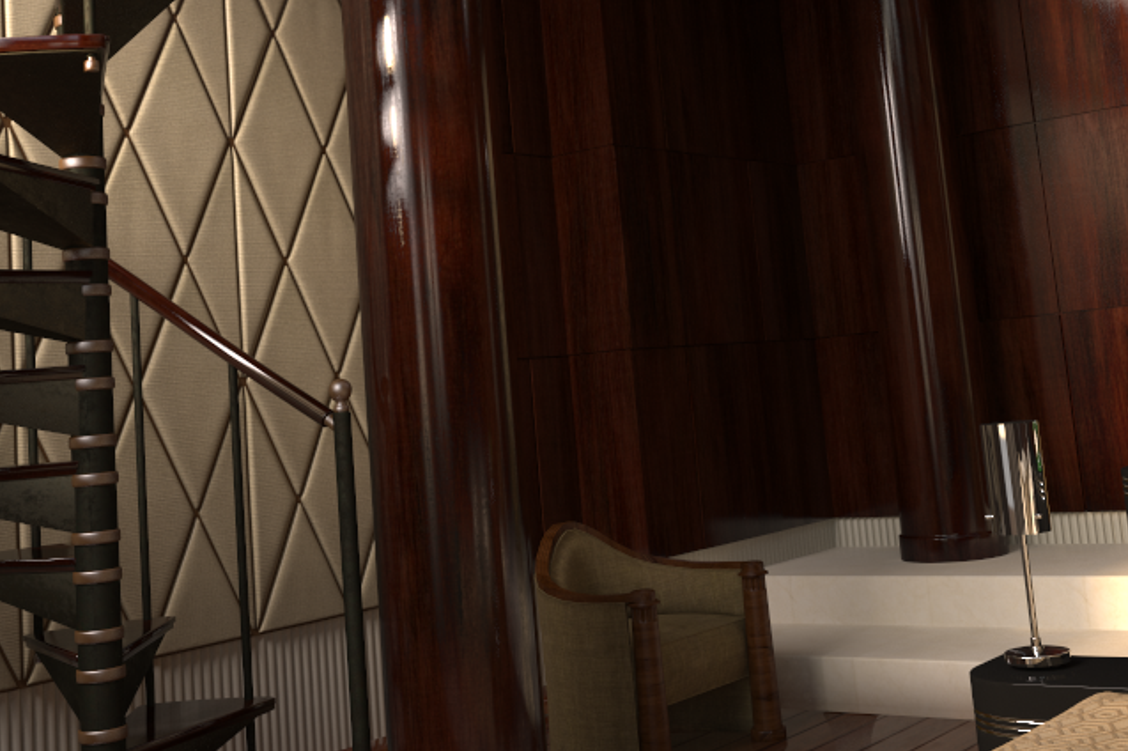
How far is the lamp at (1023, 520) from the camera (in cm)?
259.9
